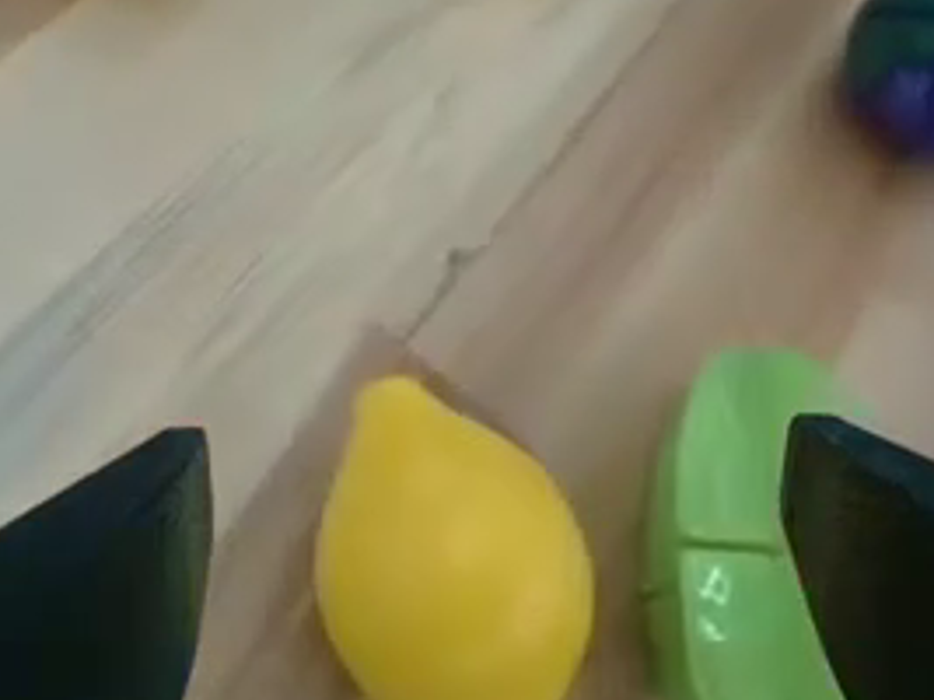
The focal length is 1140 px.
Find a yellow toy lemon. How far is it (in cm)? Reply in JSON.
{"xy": [453, 547], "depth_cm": 16.9}
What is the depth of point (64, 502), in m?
0.088
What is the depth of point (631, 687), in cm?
20.6
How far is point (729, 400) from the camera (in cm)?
20.6
